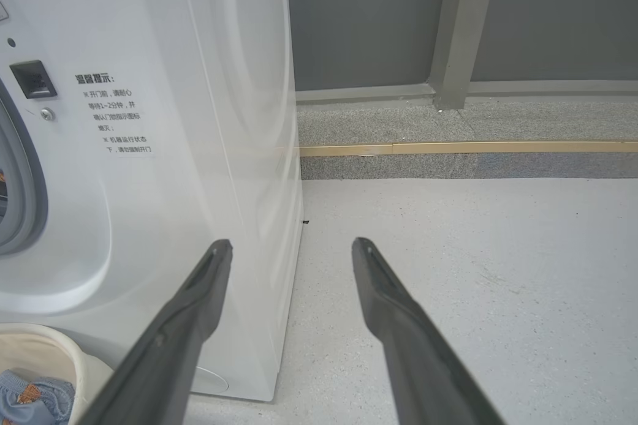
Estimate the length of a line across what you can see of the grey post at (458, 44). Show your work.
Physical size ≈ 12.5 cm
Endpoints: (435, 41), (477, 48)
Size in pixels = sqrt((477 - 435)^2 + (48 - 41)^2) = 43 px
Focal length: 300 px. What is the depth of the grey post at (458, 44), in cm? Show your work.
Depth = focal length * physical size / size in pixels = 300 * 12.5 / 43 = 87.2 cm
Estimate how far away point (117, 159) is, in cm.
19.2
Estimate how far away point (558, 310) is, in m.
0.536
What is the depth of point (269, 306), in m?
0.394
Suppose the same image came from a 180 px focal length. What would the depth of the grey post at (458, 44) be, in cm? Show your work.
Depth = focal length * physical size / size in pixels = 180 * 12.5 / 43 = 52.3 cm
